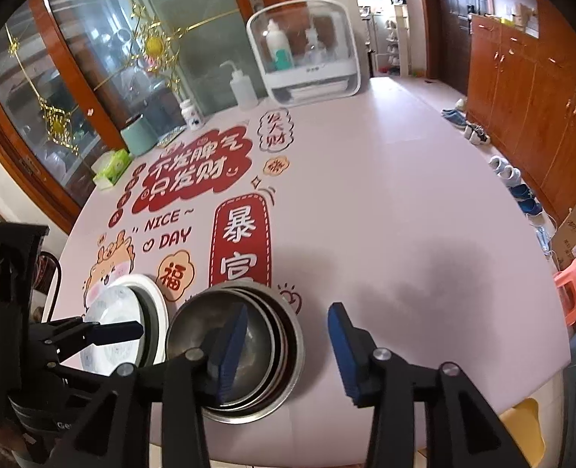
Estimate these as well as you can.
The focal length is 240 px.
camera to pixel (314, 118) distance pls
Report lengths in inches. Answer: 20.6
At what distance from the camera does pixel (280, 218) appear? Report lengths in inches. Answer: 14.1
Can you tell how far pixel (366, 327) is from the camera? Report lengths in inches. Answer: 9.4
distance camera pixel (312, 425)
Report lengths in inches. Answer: 7.4
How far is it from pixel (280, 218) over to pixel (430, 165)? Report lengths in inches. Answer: 11.0
